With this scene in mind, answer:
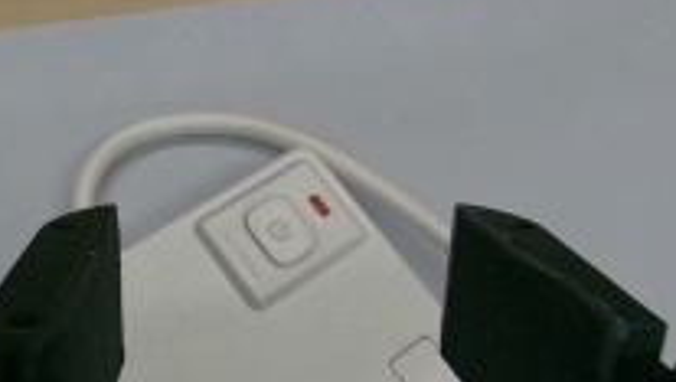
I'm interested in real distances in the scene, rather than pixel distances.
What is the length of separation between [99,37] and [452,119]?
121 mm

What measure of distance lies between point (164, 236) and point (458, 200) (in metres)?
0.101

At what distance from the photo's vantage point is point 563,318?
87 mm

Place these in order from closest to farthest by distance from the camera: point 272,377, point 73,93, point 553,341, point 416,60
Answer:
point 553,341 → point 272,377 → point 73,93 → point 416,60

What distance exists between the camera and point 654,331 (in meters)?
0.080

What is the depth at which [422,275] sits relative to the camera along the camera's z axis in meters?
0.218

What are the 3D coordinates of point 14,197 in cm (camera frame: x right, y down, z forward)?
(-9.4, 0.2, 19.7)

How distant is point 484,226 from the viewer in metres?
0.103

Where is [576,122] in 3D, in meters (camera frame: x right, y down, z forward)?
(0.082, -0.023, 0.264)

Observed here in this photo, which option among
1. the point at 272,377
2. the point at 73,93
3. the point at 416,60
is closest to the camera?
the point at 272,377

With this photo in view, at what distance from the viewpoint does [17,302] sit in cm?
7.6

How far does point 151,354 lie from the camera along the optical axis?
6.45 inches

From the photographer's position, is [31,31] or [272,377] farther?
[31,31]

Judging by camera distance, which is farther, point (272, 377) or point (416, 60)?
point (416, 60)

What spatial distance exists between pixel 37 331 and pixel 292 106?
173mm

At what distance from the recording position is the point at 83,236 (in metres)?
0.092

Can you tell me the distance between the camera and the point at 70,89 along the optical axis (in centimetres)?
21.8

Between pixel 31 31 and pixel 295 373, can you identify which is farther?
pixel 31 31

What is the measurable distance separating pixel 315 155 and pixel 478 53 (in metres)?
0.094

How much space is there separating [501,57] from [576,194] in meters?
0.057

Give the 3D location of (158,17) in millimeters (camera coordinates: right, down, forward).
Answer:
(-61, -58, 240)

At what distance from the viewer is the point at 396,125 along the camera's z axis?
0.244 m

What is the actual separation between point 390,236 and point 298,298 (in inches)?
2.01
